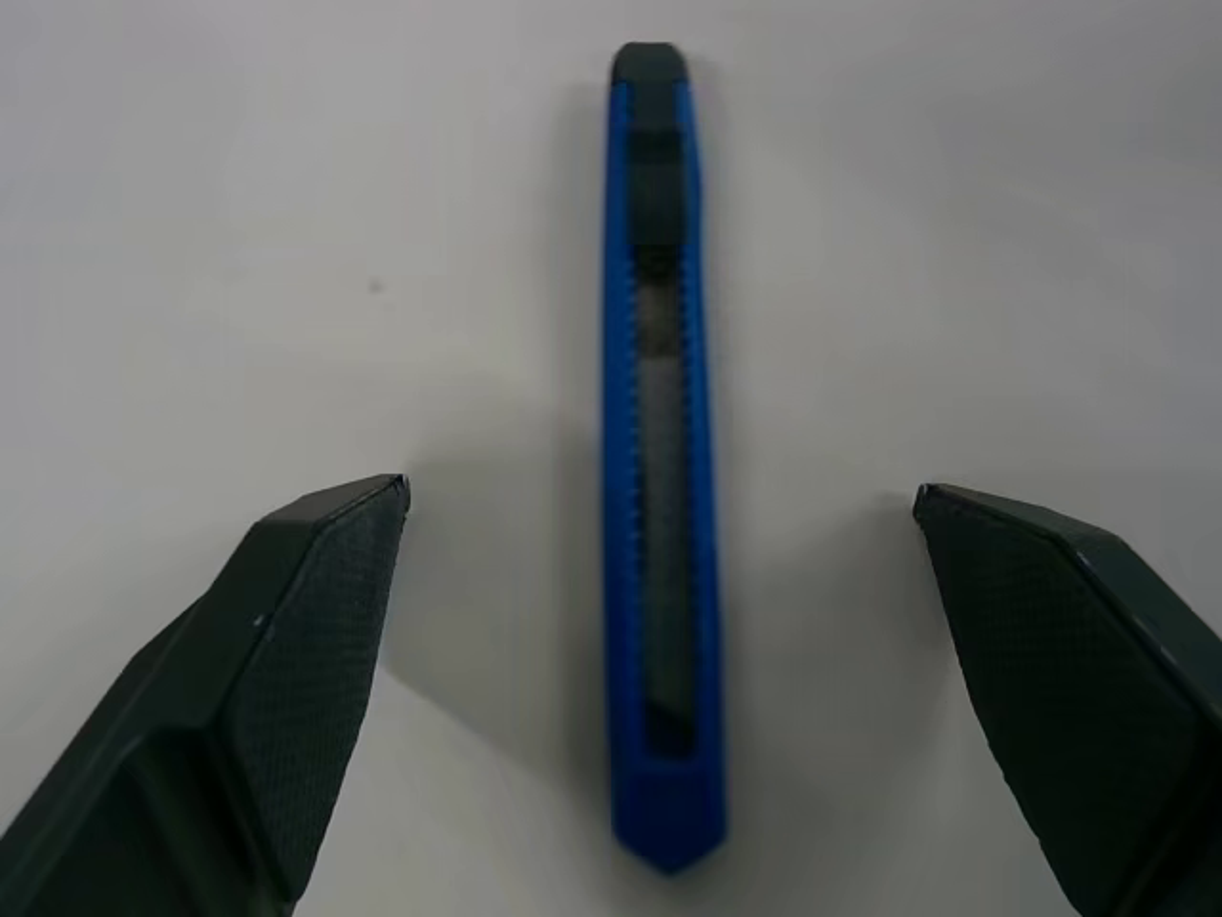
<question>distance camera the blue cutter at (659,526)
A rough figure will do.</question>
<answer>10 centimetres</answer>
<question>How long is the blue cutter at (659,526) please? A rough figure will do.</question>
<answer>12 centimetres</answer>
